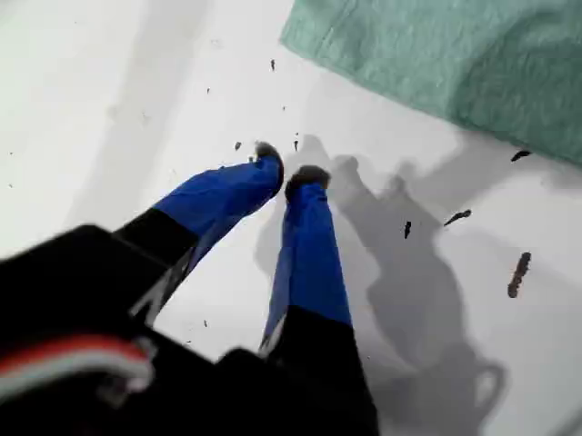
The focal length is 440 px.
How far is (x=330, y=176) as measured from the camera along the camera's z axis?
0.578ft

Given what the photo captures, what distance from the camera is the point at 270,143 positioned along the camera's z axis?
7.17 inches
